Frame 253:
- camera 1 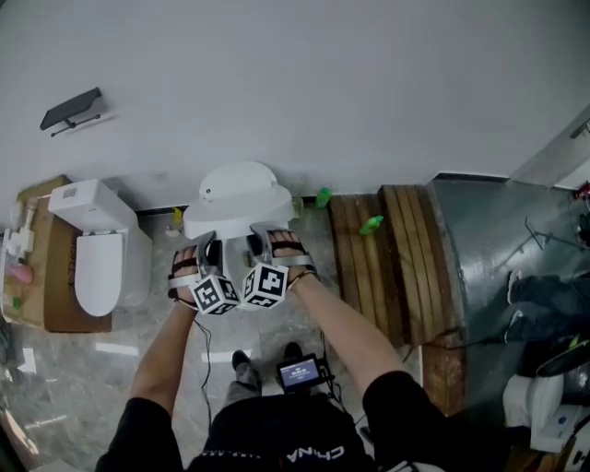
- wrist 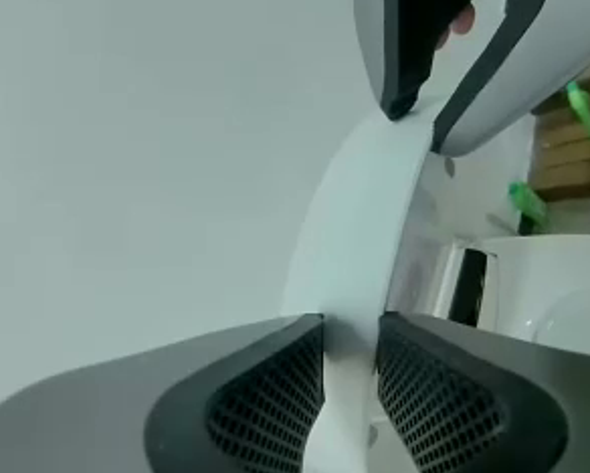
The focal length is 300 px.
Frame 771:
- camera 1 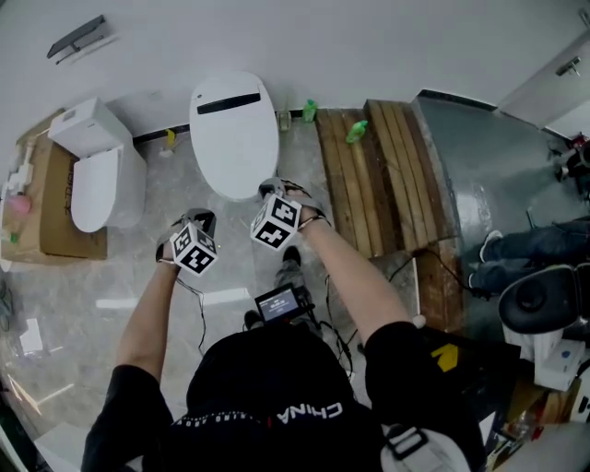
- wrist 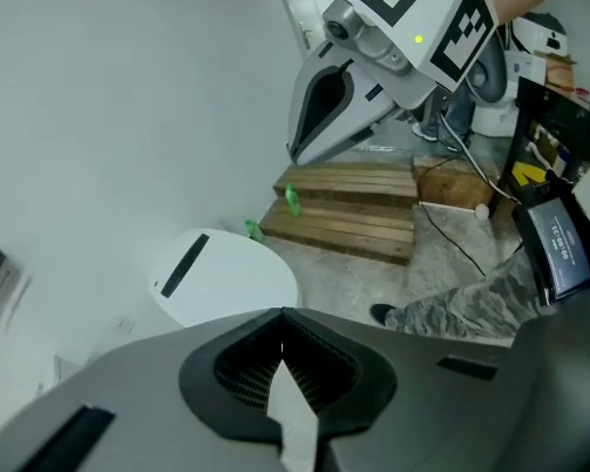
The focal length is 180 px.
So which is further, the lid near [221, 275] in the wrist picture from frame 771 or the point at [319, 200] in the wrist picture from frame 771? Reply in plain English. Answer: That would be the point at [319, 200] in the wrist picture from frame 771.
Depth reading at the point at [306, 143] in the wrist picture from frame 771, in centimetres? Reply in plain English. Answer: That's 15.2 centimeters.
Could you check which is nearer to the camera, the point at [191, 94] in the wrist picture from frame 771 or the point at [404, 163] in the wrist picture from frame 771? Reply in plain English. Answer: Looks like the point at [191, 94] in the wrist picture from frame 771.
